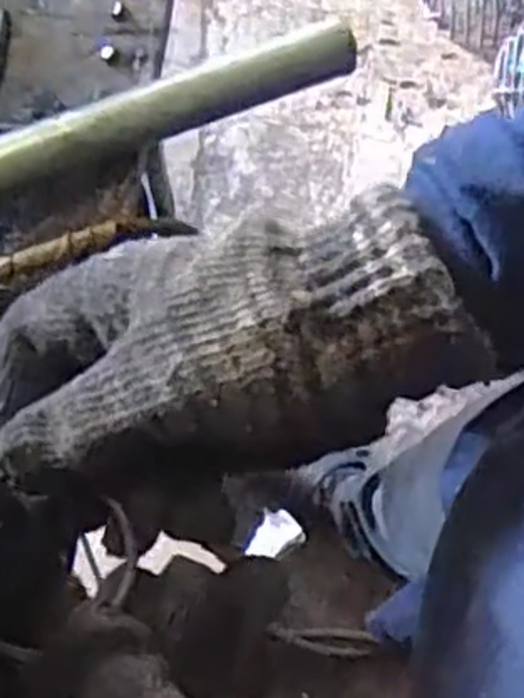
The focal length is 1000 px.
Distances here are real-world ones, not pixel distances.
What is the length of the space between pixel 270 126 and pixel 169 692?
123.0cm

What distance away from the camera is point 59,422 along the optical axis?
303 millimetres

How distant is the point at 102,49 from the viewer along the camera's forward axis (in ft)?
1.401

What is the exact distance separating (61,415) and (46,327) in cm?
3.3

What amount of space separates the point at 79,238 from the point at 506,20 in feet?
4.162

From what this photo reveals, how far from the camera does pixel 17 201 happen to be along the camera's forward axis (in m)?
0.411

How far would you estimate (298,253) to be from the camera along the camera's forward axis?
0.303 metres

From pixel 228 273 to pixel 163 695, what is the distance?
0.123 meters

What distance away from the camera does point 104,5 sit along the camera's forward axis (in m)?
0.439

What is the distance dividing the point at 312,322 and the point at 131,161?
0.504 feet

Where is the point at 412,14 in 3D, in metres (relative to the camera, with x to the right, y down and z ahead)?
(0.225, -0.499, 1.524)

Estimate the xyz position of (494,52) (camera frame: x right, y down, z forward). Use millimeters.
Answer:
(344, -438, 1509)

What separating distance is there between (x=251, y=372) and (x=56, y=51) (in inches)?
8.49

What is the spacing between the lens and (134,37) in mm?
433

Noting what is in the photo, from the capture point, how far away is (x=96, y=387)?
300 mm

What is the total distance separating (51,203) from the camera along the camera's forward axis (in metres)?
0.412

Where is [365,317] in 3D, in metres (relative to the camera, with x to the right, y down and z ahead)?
(0.030, -0.009, 0.295)

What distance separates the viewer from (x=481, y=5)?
1500mm
